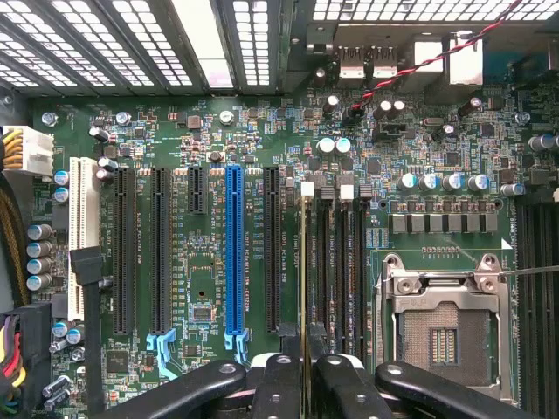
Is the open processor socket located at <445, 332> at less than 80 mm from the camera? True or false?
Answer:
False.
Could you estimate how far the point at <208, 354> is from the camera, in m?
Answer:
0.192 m, roughly.
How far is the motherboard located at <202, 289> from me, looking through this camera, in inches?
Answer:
The motherboard located at <202, 289> sits about 7.6 in away.
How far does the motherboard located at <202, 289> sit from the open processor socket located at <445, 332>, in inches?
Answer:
Roughly 5.5 in in a straight line.
